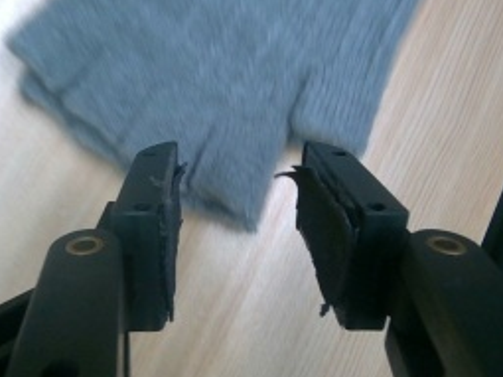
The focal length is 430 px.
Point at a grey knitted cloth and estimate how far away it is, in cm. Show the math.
Pixel: (217, 50)
Opposite edges: (22, 88), (383, 88)
Size in pixels = 383 − 22 = 361 px
True size ≈ 13.4 cm
Depth = focal length × true size / size in pixels = 430 × 13.4 / 361 = 16.0 cm
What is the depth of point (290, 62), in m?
0.162
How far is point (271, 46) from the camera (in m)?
0.161
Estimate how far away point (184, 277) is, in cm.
14.8
